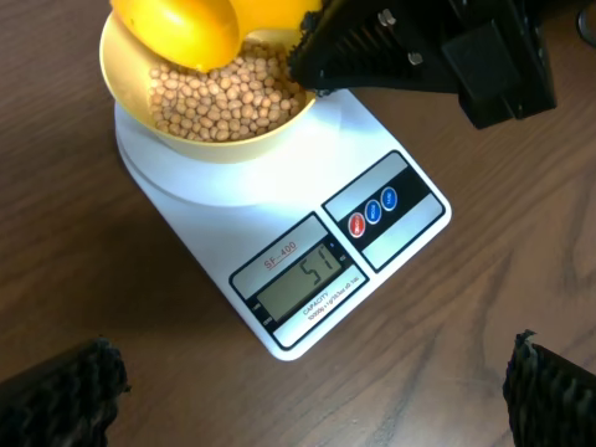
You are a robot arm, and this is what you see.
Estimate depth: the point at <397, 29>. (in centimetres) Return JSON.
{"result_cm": 15.0}
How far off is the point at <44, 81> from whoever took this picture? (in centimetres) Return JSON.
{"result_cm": 29.7}
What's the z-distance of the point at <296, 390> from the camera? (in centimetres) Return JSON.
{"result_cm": 24.0}
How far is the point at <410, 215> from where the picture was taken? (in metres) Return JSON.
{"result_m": 0.263}
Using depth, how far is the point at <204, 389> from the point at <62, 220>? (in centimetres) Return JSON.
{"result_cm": 14.0}
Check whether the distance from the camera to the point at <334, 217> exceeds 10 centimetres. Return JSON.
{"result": true}
